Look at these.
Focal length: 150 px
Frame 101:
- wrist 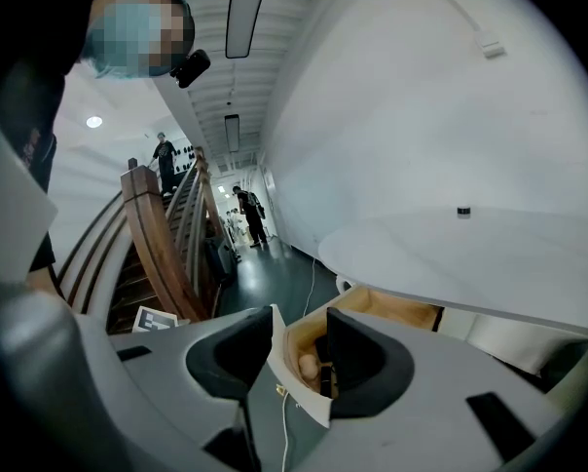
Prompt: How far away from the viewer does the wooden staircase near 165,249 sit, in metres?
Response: Roughly 0.61 meters from the viewpoint.

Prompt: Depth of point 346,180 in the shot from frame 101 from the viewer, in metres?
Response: 1.01 meters from the camera.

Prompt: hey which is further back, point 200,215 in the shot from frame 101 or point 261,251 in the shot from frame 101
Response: I think point 261,251 in the shot from frame 101.

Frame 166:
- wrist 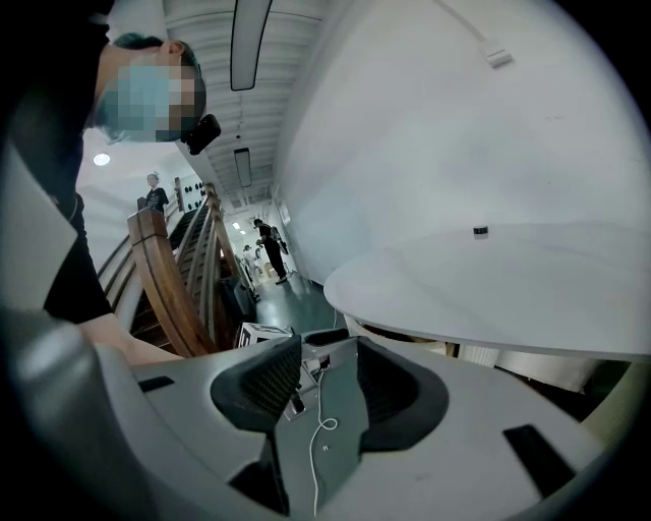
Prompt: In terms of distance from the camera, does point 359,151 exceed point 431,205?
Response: Yes.

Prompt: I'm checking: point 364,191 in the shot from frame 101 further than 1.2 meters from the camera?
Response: No.

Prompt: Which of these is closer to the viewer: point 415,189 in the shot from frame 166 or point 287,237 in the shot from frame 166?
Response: It looks like point 415,189 in the shot from frame 166 is nearer.

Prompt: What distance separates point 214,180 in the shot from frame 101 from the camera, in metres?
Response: Close to 3.94 meters.

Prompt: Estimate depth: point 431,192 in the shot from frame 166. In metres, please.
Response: Looks like 0.57 meters.

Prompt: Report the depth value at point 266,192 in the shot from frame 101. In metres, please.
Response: Its depth is about 3.70 meters.

